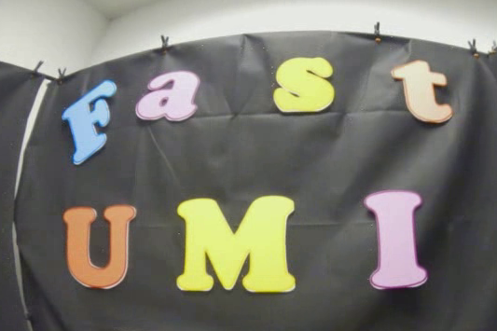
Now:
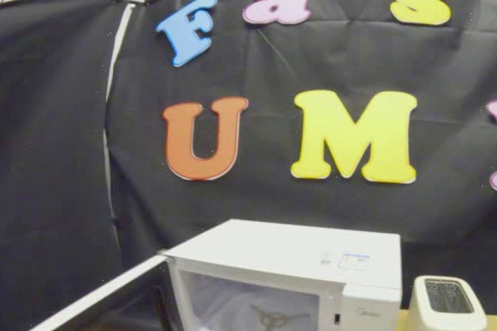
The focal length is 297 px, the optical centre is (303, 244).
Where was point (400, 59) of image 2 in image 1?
[279, 157]
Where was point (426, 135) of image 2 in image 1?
[304, 240]
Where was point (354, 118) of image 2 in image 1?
[233, 228]
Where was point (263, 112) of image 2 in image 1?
[149, 222]
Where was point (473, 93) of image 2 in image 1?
[352, 187]
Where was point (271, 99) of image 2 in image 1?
[157, 207]
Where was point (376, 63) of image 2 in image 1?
[255, 164]
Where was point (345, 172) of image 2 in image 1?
[227, 284]
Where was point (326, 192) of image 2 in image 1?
[212, 303]
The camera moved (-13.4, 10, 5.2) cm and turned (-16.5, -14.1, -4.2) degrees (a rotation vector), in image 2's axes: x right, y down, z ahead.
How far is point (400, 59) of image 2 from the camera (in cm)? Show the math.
Same point in image 1: (279, 157)
Lens distortion: too large to triangulate
Estimated depth ≈ 69.9 cm
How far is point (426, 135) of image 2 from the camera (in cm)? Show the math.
Same point in image 1: (304, 240)
Lens distortion: too large to triangulate
Estimated depth ≈ 75.1 cm
